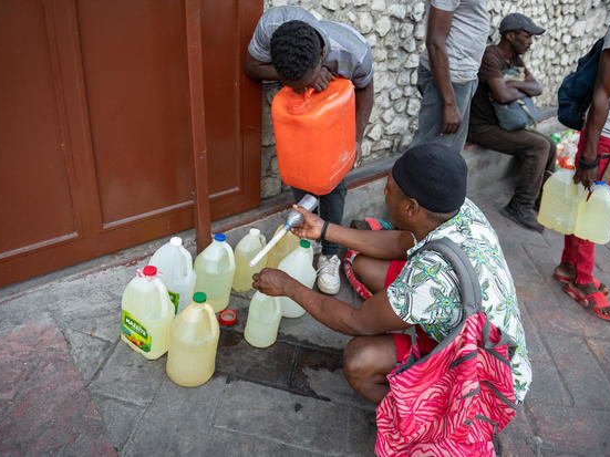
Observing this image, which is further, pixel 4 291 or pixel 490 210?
pixel 490 210

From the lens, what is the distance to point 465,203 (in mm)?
1958

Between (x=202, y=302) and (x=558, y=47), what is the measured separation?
6429 millimetres

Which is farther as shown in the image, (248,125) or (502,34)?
(502,34)

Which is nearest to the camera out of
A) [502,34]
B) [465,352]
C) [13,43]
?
[465,352]

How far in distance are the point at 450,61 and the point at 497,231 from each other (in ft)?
5.77

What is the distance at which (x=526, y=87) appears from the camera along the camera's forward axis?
434 centimetres

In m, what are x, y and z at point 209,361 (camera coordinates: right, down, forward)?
(-0.44, 0.61, 2.13)

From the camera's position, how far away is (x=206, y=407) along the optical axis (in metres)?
2.06

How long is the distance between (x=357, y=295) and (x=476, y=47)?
1906 millimetres

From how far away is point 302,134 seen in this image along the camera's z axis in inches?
88.5

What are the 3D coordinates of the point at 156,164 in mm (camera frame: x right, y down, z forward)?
(-837, -362, 2605)

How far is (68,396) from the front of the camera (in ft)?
6.60

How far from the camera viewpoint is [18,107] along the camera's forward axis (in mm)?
2015

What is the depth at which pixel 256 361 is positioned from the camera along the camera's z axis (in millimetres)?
2353

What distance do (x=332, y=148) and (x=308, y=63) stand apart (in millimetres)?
484

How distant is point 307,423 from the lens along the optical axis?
2069mm

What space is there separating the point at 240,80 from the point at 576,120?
227 cm

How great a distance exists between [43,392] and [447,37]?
10.1ft

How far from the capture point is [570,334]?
3.00m

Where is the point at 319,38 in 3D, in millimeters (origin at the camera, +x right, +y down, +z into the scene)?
(66, -891, 2184)

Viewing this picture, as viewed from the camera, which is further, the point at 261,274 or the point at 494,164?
the point at 494,164

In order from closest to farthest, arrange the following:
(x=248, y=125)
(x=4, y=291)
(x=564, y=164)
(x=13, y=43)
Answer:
1. (x=13, y=43)
2. (x=4, y=291)
3. (x=248, y=125)
4. (x=564, y=164)
